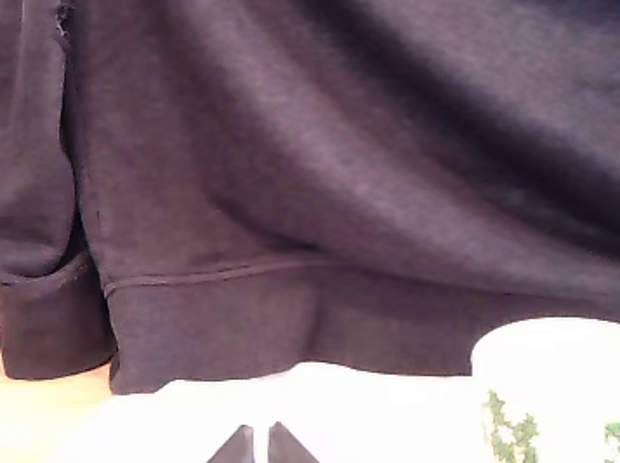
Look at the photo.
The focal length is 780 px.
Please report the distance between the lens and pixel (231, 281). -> 49.2 cm
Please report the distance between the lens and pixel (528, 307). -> 47.3 cm
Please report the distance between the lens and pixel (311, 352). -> 51.6 cm
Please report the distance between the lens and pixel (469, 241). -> 45.6 cm
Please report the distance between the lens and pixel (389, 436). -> 42.9 cm
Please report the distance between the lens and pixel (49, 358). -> 50.9 cm
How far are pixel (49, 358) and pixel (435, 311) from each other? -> 25.3 cm
